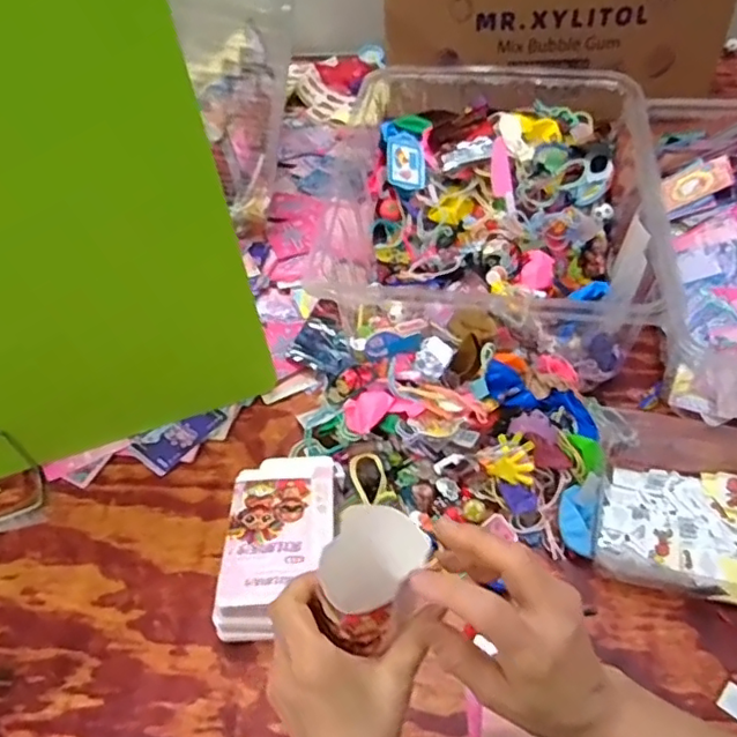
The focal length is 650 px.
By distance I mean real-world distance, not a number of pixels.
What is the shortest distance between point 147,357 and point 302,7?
28.69 inches

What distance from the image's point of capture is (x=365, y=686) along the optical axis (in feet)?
1.15

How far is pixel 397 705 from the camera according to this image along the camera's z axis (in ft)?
1.18

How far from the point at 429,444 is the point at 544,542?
140mm

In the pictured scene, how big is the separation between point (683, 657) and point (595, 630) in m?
0.07

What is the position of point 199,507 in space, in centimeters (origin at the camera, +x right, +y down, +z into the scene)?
(-16.5, 13.8, 63.8)

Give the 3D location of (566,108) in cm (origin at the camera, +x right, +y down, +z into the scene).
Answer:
(25.6, -33.1, 86.3)

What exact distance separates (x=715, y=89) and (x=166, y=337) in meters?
0.97

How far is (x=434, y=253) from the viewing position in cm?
78.5

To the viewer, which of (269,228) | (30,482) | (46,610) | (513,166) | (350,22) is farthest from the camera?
(350,22)

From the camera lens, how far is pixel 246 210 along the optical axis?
828 mm

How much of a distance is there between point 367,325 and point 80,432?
47.2cm

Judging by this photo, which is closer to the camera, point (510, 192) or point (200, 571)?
point (200, 571)

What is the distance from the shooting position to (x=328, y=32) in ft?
4.25

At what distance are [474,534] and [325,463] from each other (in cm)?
26.9

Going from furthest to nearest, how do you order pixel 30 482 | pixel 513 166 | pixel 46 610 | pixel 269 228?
1. pixel 269 228
2. pixel 513 166
3. pixel 30 482
4. pixel 46 610

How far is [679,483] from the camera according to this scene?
598mm

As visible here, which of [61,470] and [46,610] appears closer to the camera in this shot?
[46,610]

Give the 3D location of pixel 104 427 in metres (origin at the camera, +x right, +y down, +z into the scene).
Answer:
(-0.378, 0.088, 0.953)

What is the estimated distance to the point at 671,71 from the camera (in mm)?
990

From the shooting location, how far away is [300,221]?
0.87 m

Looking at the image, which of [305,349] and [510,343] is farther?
[305,349]

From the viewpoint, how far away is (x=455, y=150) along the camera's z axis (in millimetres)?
789
